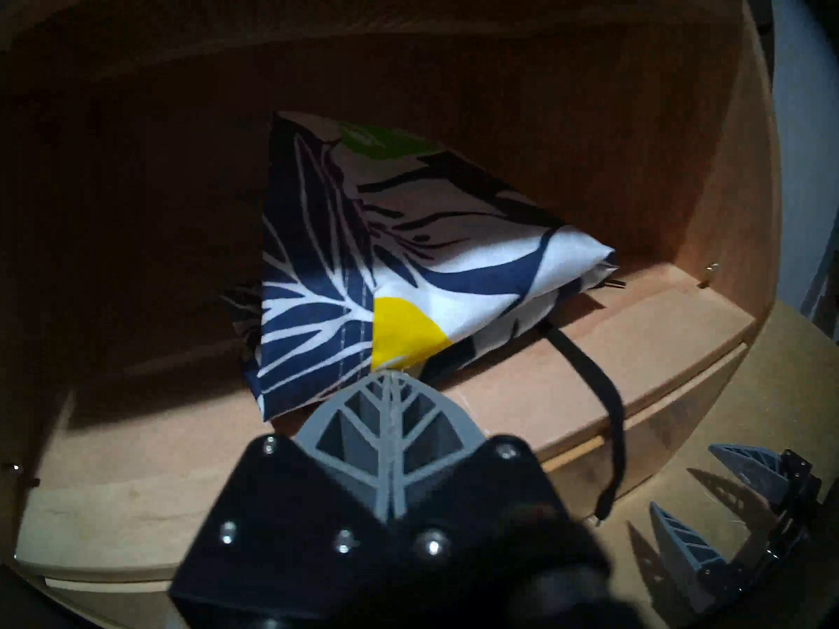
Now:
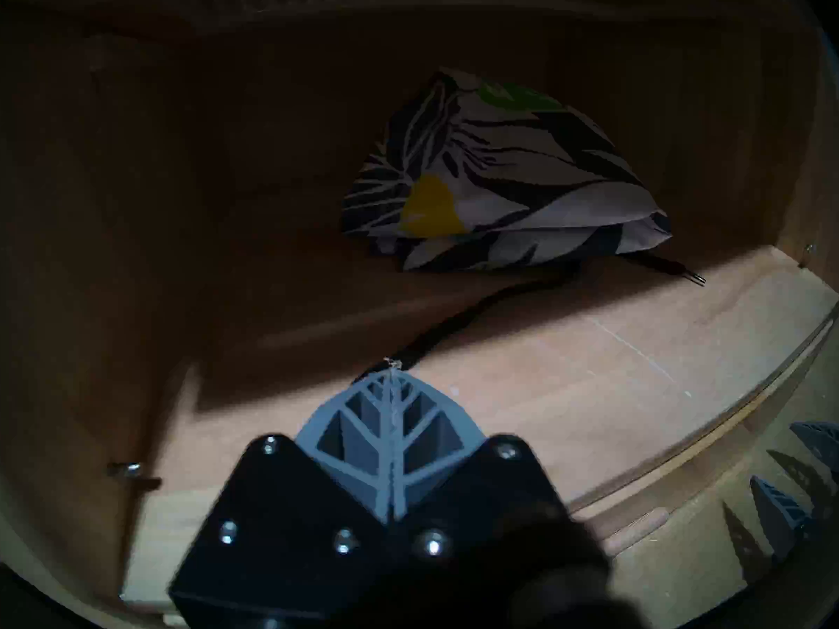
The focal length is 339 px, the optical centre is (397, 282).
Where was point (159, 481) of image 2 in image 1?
[38, 481]
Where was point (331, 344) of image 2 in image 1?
[181, 373]
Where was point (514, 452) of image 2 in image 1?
on the gripper
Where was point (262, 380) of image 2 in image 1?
[118, 405]
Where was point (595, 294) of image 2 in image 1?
hidden
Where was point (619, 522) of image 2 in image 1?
hidden
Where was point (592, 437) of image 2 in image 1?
hidden
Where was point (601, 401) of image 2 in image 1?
hidden
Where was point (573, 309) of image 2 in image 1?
hidden
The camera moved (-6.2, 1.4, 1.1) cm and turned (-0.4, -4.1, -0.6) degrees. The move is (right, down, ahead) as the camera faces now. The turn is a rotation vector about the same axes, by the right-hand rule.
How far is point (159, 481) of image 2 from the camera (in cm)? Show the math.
In image 1: (38, 481)
Lens distortion: too large to triangulate
Estimated depth ≈ 9.5 cm
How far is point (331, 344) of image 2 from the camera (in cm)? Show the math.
In image 1: (181, 373)
Lens distortion: too large to triangulate
Estimated depth ≈ 14.5 cm
